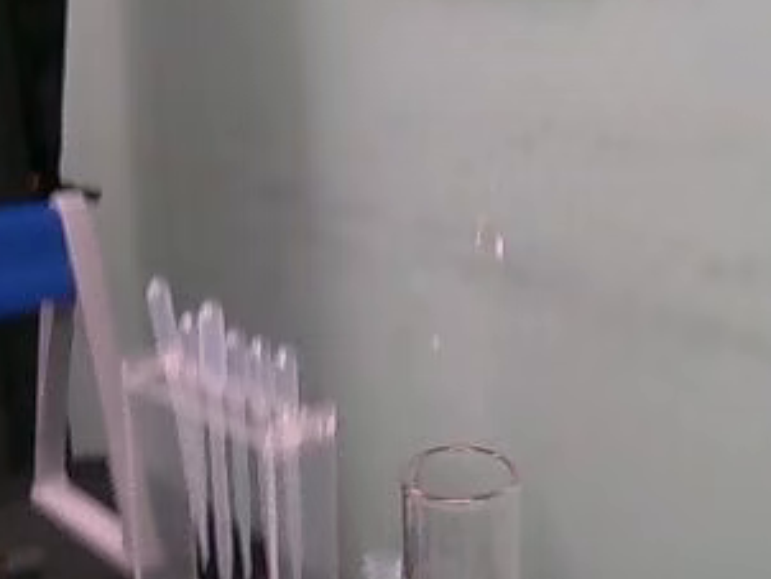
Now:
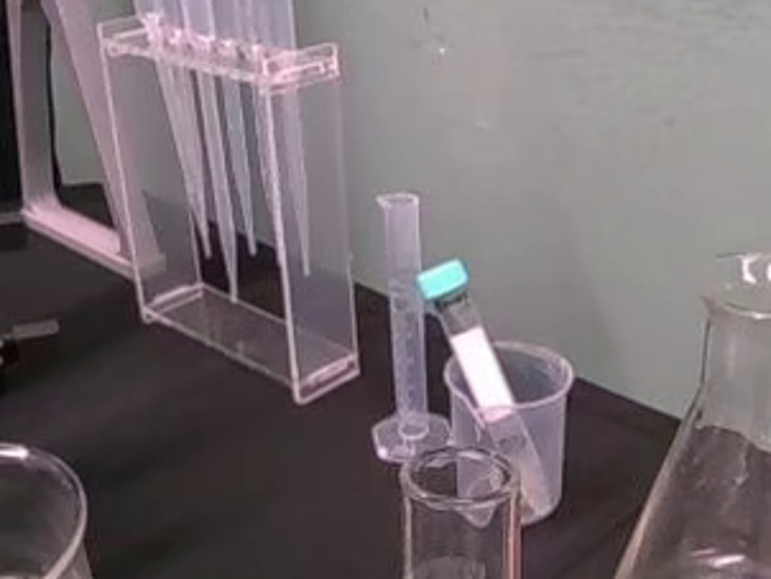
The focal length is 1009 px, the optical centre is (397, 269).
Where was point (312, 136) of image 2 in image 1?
[309, 485]
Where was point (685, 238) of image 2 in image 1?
[661, 542]
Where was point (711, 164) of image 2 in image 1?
[683, 476]
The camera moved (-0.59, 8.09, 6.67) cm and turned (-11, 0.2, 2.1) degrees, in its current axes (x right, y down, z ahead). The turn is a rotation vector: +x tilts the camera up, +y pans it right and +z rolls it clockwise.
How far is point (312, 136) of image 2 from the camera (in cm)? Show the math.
Same point in image 1: (309, 485)
Lens distortion: small
Corrected for the turn = (309, 485) rotated by (11, -0.2, -2.1) degrees = (312, 291)
Parallax in y = 291 - 136 = 155 px
Pixels from centre = 291 - 269 = 22 px
Depth = (focal length × move down - pixels from centre × move ahead) / parallax = (1009 × 8.09 - 22 × 6.67) / 155 = (8162.81 - 146.74) / 155 = 8016.07 / 155 = 51.7 cm
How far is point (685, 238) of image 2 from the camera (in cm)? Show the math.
Same point in image 1: (661, 542)
Lens distortion: small
Corrected for the turn = (661, 542) rotated by (11, -0.2, -2.1) degrees = (655, 333)
Parallax in y = 333 - 238 = 95 px
Pixels from centre = 333 - 269 = 64 px
Depth = (focal length × move down - pixels from centre × move ahead) / parallax = (1009 × 8.09 - 64 × 6.67) / 95 = (8162.81 - 426.88) / 95 = 7735.93 / 95 = 81.4 cm
